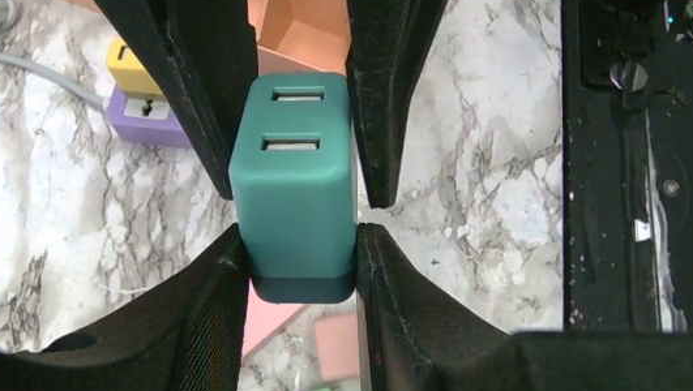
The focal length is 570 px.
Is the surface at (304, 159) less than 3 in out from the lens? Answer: No
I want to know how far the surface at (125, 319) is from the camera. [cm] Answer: 8.4
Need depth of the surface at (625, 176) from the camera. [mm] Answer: 435
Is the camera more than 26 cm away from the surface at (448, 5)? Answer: Yes
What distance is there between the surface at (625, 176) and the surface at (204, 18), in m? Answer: 0.395
